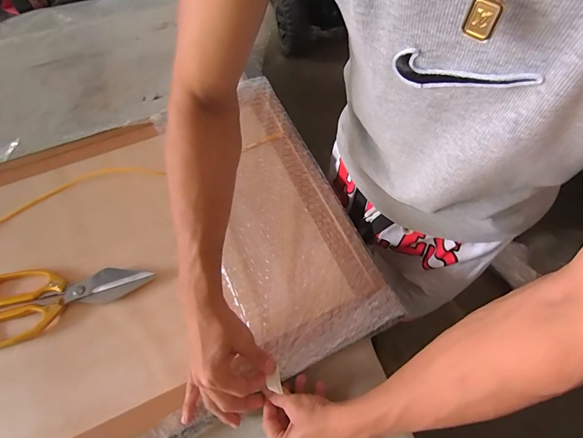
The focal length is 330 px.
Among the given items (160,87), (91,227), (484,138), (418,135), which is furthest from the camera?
(160,87)

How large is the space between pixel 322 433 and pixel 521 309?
218mm

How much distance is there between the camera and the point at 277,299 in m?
0.455

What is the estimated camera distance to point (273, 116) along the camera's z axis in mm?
614

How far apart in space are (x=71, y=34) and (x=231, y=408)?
0.888 meters

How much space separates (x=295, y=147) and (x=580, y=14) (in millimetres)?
463

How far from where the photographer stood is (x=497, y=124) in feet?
0.647

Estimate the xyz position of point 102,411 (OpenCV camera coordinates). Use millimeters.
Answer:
(-222, 227, 403)

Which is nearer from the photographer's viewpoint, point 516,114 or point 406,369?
point 516,114

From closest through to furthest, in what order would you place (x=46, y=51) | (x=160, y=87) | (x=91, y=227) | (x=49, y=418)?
1. (x=49, y=418)
2. (x=91, y=227)
3. (x=160, y=87)
4. (x=46, y=51)

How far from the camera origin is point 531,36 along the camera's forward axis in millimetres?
147

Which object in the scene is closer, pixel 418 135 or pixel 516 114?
pixel 516 114

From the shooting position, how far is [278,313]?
0.444 metres

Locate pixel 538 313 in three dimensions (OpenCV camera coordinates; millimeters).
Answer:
(165, 63, 210)

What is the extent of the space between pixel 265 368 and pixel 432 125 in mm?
311

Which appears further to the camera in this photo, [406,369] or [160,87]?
[160,87]

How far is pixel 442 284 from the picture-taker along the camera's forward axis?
1.678 ft

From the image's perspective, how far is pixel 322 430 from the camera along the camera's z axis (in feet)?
1.048

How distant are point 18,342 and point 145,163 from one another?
0.302 m

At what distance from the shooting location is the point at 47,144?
61.3cm

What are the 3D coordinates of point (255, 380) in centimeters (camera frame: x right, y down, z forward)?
(-3.8, 17.9, 37.0)

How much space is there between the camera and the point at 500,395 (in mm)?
218

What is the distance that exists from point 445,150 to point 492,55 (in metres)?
0.095
